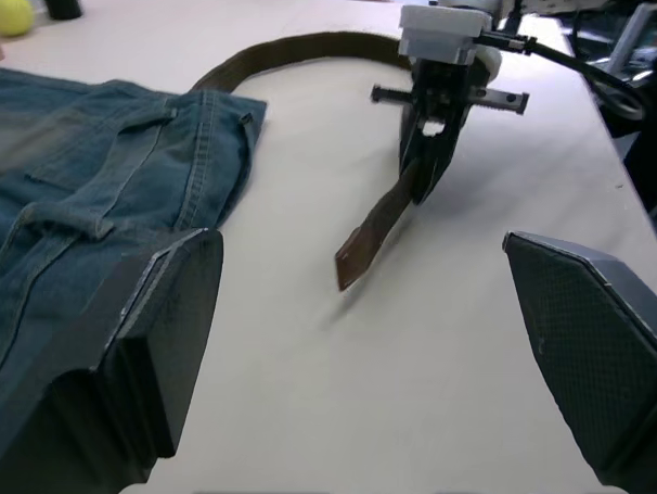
What is the depth value of the surface at (605, 362)? Answer: 7 cm or so.
How far apart, point to point, are the surface at (142, 289) and the surface at (593, 191)? Answer: I'd say 33 cm.
what depth is the surface at (142, 289) at Answer: Its depth is about 7 cm.
The surface at (455, 273) — depth? Answer: Roughly 24 cm from the viewpoint.
What depth would a depth sensor at the camera report for the surface at (58, 318)? Answer: Close to 21 cm.
Along the viewing direction, how far away is the surface at (593, 191)? Answer: It's 30 cm away.
what is distance of the surface at (369, 260) to the camera Answer: The surface at (369, 260) sits about 25 cm away.
The surface at (234, 233) is how far from the camera? Answer: Estimated at 27 cm.
